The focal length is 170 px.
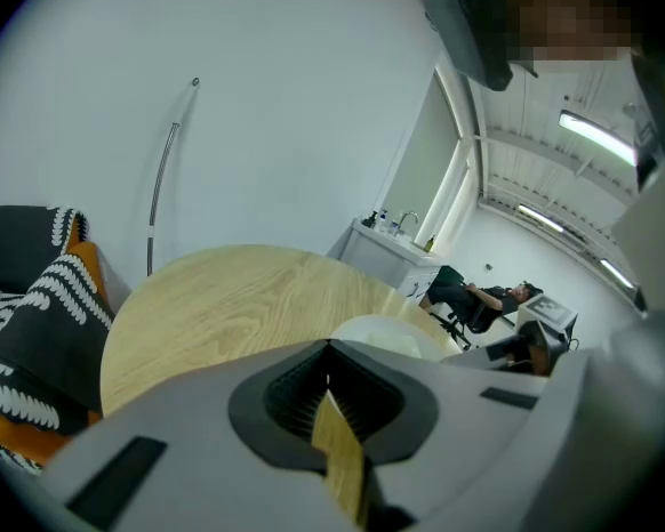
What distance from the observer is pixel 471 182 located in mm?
2082

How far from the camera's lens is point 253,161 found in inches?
22.41

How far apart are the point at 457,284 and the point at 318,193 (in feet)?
5.086

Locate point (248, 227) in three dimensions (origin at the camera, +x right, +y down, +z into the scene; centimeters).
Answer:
(-36.5, -16.5, 69.3)

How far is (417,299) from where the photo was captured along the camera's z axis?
50.93 inches

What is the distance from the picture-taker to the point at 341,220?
1007 mm

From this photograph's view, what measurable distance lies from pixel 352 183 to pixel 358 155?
0.156 m

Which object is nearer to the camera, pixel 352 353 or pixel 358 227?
pixel 352 353

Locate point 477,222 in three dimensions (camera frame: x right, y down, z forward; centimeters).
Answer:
(302.8, -88.5, 293.5)

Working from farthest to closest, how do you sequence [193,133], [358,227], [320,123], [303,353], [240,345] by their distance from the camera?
1. [358,227]
2. [320,123]
3. [193,133]
4. [240,345]
5. [303,353]

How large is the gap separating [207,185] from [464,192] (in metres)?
2.975

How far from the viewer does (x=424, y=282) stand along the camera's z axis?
114.3cm

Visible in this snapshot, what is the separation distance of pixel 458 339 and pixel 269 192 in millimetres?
2245

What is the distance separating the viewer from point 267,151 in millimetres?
580

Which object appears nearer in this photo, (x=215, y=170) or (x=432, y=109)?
(x=215, y=170)

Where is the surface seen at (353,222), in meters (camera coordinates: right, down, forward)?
(0.135, -0.279, 1.066)

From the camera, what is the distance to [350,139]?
758mm

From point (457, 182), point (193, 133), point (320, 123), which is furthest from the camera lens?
point (457, 182)

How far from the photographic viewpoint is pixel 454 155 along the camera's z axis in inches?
62.52

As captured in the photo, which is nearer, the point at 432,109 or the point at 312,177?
the point at 312,177

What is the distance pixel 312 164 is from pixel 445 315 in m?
2.122

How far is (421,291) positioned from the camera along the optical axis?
1.219 meters

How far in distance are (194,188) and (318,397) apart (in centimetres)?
72.5
